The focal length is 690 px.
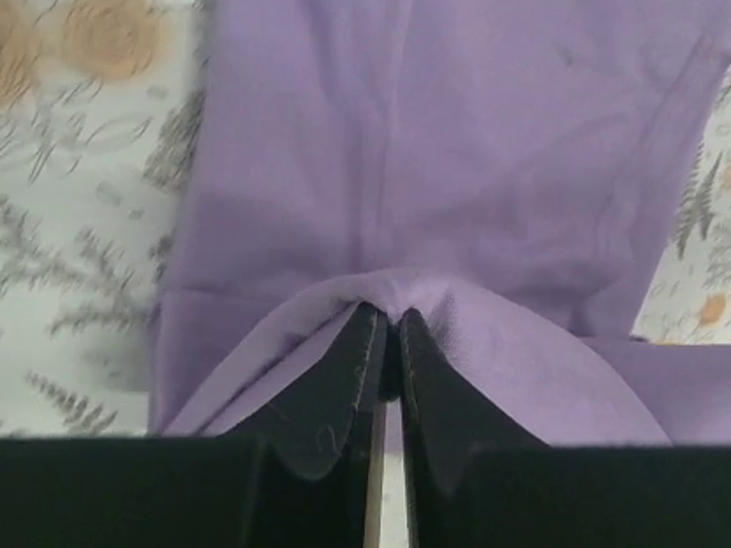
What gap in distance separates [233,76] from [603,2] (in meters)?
0.17

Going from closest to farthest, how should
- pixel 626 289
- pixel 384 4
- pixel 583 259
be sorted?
pixel 384 4, pixel 583 259, pixel 626 289

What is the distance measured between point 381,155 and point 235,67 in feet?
0.21

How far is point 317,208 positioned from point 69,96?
0.09 m

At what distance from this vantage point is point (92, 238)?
0.766 ft

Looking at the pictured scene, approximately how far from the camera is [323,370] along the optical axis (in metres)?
0.10

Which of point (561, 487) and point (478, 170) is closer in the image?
point (561, 487)

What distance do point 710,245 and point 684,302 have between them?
35 millimetres

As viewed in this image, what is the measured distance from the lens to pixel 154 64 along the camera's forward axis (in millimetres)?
223

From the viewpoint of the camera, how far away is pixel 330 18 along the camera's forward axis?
23.5 cm

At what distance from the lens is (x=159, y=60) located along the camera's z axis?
0.22 metres

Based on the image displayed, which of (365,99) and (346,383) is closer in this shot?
(346,383)

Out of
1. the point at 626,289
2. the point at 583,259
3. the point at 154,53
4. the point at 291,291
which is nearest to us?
the point at 154,53

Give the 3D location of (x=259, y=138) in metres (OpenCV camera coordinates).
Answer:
(-0.037, -0.047, 0.241)

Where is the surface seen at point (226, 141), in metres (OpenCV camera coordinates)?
(-0.048, -0.045, 0.237)

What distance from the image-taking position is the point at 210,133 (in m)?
0.23

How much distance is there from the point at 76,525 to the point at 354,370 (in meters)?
0.07

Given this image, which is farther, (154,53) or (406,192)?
(406,192)

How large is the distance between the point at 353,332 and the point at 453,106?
0.546 feet

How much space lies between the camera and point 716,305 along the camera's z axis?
1.310 ft

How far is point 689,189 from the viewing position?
35.5 centimetres

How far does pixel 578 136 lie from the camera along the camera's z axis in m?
0.30

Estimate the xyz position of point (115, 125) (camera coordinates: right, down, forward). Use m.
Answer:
(-0.081, -0.048, 0.224)
